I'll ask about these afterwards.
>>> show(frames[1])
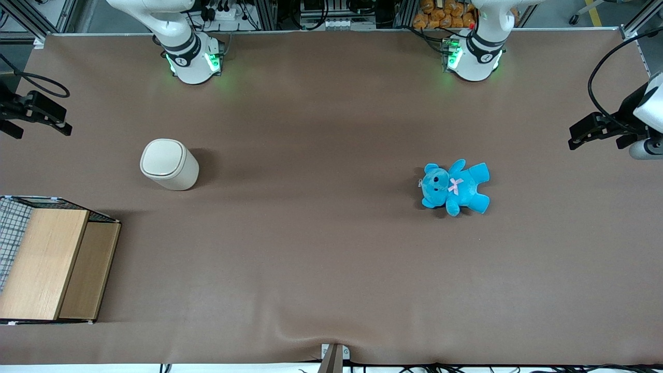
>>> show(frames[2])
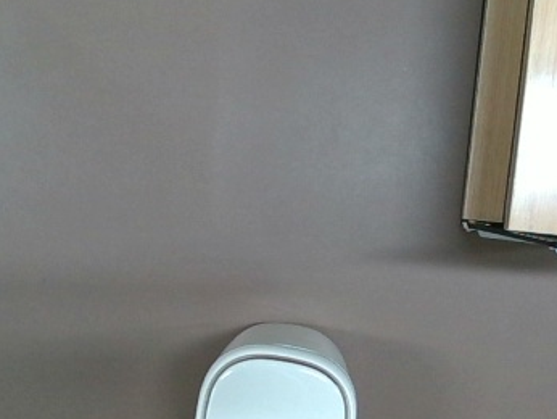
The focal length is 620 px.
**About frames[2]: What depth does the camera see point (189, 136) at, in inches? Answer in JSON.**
{"estimate_in": 25.2}

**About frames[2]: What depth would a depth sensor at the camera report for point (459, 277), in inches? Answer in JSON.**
{"estimate_in": 24.7}

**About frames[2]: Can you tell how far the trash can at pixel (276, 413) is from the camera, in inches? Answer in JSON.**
{"estimate_in": 19.8}

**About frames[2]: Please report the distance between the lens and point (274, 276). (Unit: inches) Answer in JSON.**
{"estimate_in": 25.2}

